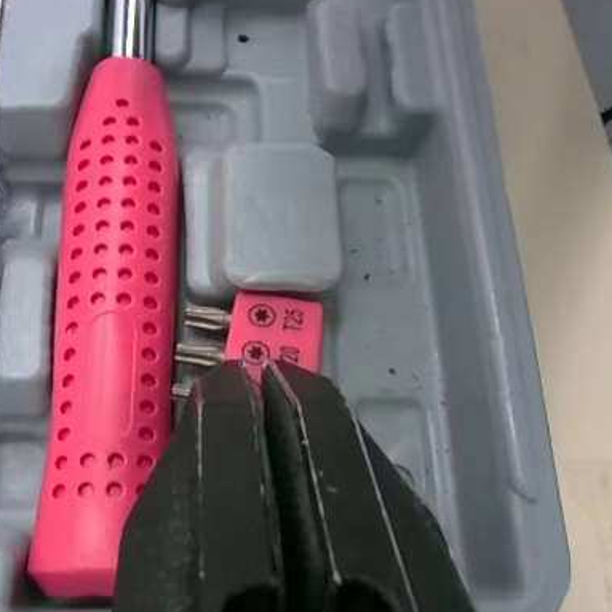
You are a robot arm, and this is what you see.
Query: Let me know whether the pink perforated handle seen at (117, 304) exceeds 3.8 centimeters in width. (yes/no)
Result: no
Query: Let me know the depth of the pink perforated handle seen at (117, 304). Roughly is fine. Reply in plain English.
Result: Roughly 11 centimeters from the viewpoint.
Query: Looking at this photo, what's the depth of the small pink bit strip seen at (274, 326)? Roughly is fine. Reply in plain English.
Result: Roughly 11 centimeters.
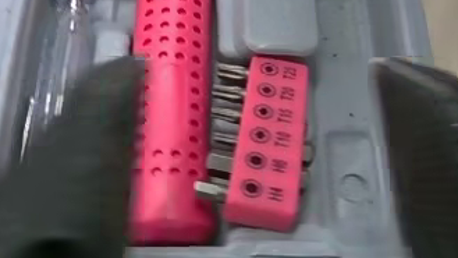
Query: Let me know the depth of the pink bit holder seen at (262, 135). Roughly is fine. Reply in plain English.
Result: Roughly 14 centimeters from the viewpoint.
